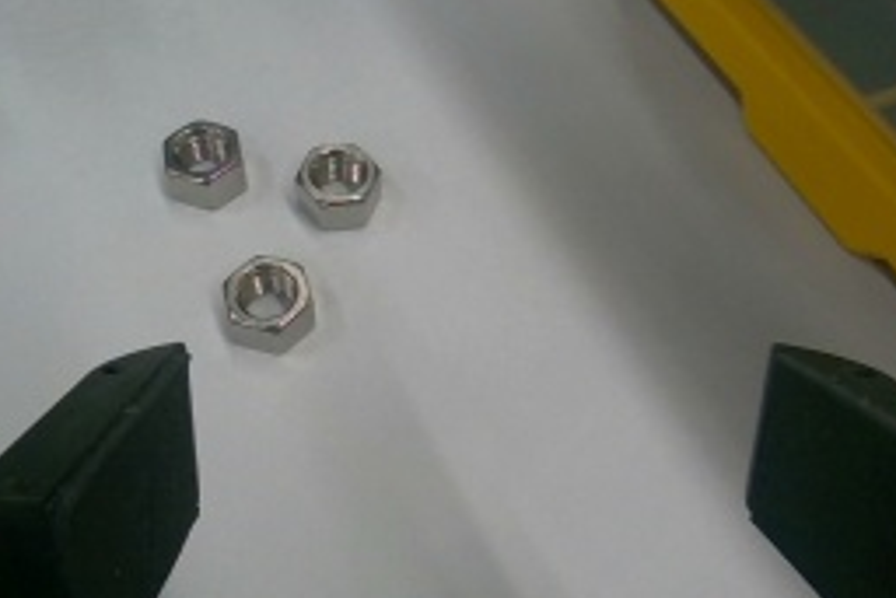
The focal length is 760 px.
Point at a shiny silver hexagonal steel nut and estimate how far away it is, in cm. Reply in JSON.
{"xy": [337, 180], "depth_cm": 21.2}
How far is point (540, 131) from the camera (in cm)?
22.9
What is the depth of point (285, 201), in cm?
21.3
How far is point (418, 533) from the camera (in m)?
0.173
